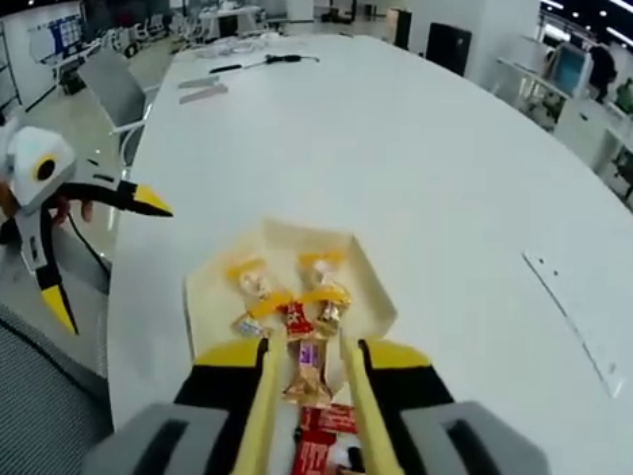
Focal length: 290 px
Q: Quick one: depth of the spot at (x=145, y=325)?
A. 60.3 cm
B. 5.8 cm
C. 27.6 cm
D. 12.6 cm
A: C
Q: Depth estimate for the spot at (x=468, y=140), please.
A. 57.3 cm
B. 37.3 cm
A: A
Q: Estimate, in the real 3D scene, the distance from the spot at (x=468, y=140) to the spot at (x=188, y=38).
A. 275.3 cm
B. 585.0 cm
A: B
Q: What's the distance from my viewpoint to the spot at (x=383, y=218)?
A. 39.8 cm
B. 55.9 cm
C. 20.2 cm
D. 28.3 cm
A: A
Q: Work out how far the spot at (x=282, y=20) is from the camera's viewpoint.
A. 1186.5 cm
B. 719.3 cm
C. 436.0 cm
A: C
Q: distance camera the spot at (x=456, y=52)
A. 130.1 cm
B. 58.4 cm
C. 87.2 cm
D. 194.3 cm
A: D
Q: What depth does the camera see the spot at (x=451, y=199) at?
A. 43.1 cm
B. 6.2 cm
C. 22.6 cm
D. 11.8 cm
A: A
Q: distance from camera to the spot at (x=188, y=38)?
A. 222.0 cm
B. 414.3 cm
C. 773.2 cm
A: B
